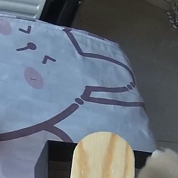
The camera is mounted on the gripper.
- how far the bear-print tablecloth at [7, 86] from the surface at [138, 35]
(A) 4.6 in
(B) 8.7 in
(C) 31.1 in
(D) 16.4 in
- C
- Could you estimate how far the bear-print tablecloth at [7, 86] is from the camera?
(A) 24.7 in
(B) 13.3 in
(C) 7.1 in
- B
- Say the depth of the surface at [25, 159].
(A) 30.3 in
(B) 10.7 in
(C) 6.3 in
(D) 18.0 in
- B
- The surface at [114, 98] is how far from the camera?
(A) 16.0 in
(B) 8.0 in
- A
